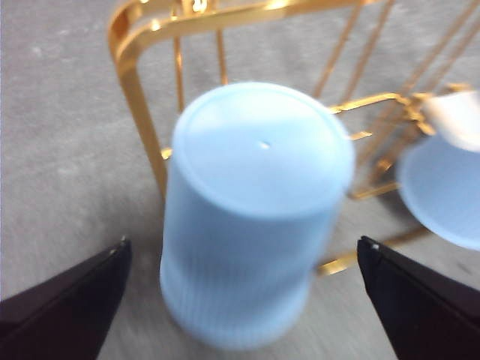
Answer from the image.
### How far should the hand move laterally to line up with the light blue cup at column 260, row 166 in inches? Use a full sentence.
Laterally, the light blue cup at column 260, row 166 lies away from the gripper tips by 0.2 inches to the right.

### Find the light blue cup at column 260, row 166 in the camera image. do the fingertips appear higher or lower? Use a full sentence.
In the camera image, the fingertips appear lower than the light blue cup at column 260, row 166.

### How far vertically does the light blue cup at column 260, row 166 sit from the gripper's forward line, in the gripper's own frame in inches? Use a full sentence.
In the tool frame, the up-or-down offset from the tool line to the light blue cup at column 260, row 166 is 1.6 inches up.

